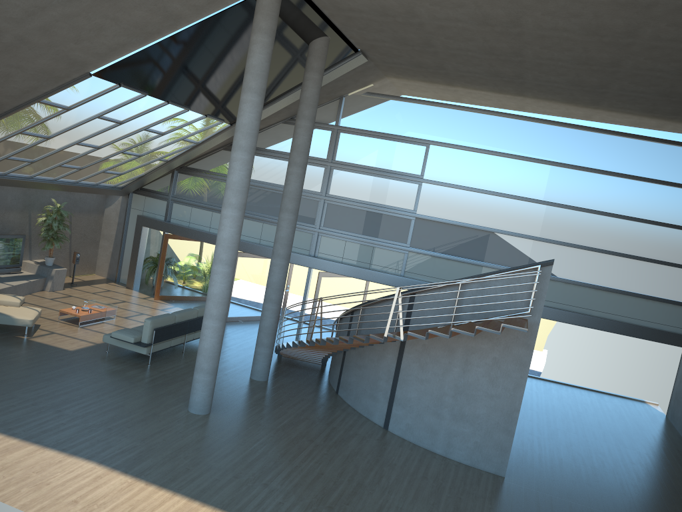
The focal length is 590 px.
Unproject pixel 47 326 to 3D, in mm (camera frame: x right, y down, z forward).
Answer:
(-6431, 1540, 12948)

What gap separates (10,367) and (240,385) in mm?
4035

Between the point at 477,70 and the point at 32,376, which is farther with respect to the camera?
the point at 477,70

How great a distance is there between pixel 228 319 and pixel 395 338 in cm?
822

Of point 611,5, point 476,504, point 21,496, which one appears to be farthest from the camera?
point 476,504

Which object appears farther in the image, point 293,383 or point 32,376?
point 293,383

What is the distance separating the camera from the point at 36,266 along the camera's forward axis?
635 inches

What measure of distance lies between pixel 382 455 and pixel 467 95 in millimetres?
9592

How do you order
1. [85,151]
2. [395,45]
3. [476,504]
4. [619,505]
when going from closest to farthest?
[476,504]
[619,505]
[395,45]
[85,151]

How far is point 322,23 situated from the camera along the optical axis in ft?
35.4

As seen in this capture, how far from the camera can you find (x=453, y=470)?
9537 millimetres

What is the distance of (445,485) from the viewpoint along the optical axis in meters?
8.94

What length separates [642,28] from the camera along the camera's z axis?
27.6 ft

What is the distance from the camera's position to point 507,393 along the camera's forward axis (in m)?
9.57

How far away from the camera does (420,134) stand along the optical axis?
49.0 feet

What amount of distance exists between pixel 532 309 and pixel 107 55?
8.07 meters

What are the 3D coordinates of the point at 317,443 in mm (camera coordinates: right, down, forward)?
(-384, 3032, 9587)

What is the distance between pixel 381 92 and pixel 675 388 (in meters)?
10.8

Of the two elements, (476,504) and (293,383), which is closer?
(476,504)

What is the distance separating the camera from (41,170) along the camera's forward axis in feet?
46.6

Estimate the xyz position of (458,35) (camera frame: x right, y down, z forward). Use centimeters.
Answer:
(206, -386, 1036)

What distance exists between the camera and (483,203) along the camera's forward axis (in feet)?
48.2

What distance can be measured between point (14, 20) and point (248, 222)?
8903 mm
